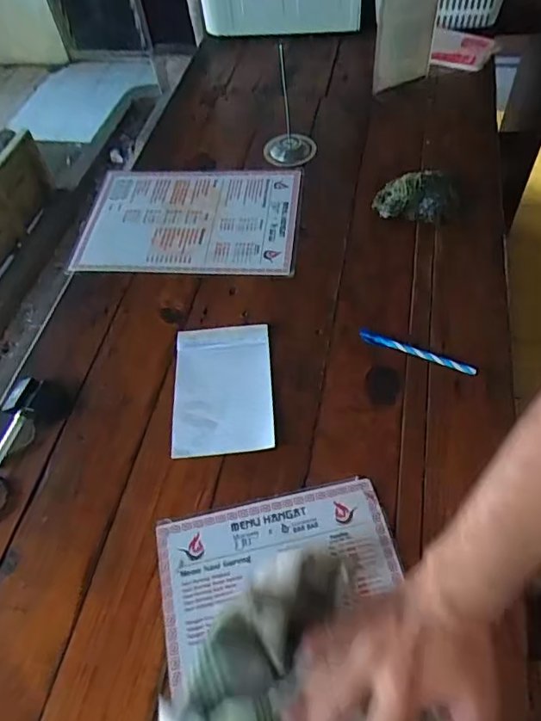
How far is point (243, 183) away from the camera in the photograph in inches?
30.86

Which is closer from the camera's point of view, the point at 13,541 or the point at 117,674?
the point at 117,674

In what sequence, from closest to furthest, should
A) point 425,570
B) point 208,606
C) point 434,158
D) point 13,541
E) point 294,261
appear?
point 425,570 → point 208,606 → point 13,541 → point 294,261 → point 434,158

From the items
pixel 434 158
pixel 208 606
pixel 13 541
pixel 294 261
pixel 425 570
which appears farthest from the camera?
pixel 434 158

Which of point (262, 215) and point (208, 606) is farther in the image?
point (262, 215)

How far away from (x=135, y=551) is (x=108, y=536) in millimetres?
32

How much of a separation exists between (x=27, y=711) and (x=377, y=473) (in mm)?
355

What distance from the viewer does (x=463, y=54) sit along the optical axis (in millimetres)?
926

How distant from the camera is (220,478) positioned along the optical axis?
0.519 m

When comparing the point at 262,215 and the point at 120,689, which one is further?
the point at 262,215

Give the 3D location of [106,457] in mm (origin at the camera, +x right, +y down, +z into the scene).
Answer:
(-168, 99, 539)

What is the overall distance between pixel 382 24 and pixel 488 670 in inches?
33.80

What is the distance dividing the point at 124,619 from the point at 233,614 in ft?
0.363

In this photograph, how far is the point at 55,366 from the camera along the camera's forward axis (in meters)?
0.603

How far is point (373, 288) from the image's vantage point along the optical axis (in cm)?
63.7

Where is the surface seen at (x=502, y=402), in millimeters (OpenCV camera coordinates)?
(241, 43, 549)

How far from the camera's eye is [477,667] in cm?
35.9

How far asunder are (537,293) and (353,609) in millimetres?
1736

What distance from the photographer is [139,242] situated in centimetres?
71.9

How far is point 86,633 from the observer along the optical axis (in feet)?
1.468

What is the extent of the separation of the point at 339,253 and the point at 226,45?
1.762 ft

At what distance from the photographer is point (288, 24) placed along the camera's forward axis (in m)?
1.059

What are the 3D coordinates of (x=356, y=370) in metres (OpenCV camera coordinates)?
(0.095, 0.011, 0.586)
